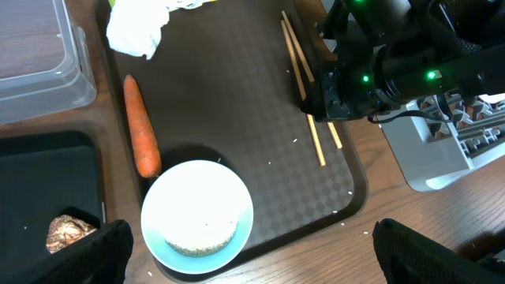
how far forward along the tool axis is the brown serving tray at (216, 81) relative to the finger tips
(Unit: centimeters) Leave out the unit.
30
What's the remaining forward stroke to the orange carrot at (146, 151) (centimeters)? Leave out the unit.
19
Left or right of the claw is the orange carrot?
left
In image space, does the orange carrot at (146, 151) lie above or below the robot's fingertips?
above
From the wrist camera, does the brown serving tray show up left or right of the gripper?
left
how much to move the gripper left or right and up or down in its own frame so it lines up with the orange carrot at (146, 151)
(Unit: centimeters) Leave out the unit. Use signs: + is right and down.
-13, 7
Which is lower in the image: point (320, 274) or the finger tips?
point (320, 274)
